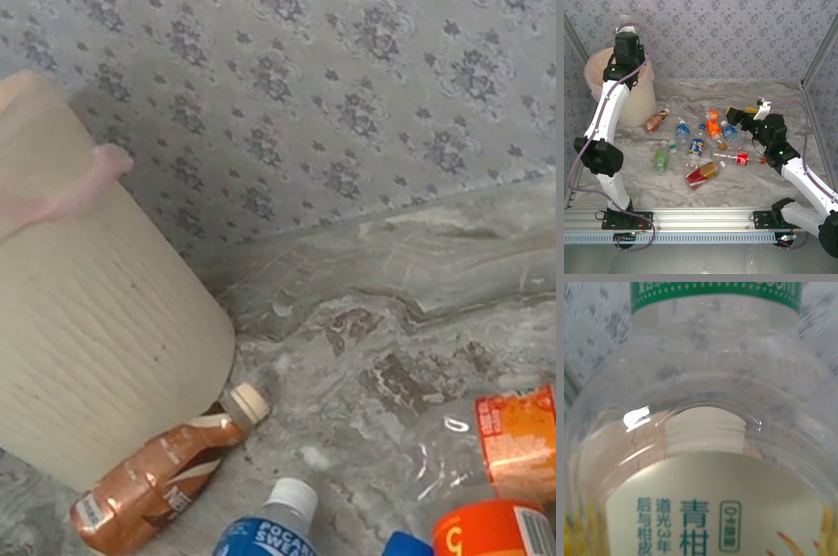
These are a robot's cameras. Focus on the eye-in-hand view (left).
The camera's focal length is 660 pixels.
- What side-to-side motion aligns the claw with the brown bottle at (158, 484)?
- left by 99 mm
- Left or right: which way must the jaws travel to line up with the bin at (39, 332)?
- left
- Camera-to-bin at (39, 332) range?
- about 459 mm
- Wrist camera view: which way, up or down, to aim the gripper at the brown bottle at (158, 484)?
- down
